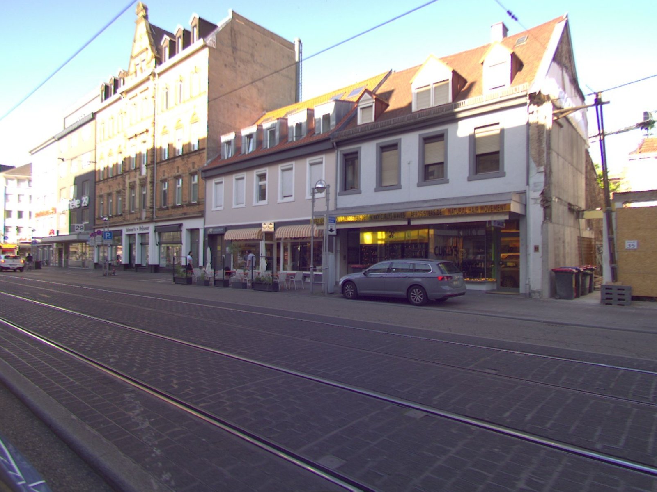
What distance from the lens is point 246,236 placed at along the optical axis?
25.0 m

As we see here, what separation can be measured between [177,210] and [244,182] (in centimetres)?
831

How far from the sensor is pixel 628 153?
27.3 metres

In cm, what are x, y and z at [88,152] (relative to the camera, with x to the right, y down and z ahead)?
(-2619, -991, 4469)

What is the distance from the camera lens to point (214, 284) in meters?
20.5

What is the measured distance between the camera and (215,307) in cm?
1168

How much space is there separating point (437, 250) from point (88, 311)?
43.2ft

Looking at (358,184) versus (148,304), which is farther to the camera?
(358,184)

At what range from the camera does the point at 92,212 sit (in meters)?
43.5

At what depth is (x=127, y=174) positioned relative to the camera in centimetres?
3736

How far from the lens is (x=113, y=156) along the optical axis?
132 feet

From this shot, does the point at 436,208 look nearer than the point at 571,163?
Yes

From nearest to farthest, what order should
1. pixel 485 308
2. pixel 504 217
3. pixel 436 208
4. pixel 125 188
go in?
1. pixel 485 308
2. pixel 504 217
3. pixel 436 208
4. pixel 125 188

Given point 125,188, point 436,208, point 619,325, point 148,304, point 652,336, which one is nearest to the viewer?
point 652,336

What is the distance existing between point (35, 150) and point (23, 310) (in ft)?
205

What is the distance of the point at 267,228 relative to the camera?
2383 cm

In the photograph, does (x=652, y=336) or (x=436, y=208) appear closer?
(x=652, y=336)

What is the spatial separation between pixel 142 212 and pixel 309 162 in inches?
801

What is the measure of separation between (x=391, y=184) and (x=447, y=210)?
14.5 ft

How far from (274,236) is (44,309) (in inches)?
596

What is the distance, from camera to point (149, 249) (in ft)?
136

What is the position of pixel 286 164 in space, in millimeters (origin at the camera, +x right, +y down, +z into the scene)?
(-2409, -4566, 23550)

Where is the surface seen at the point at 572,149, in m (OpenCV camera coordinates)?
(10.42, -4.02, 17.51)
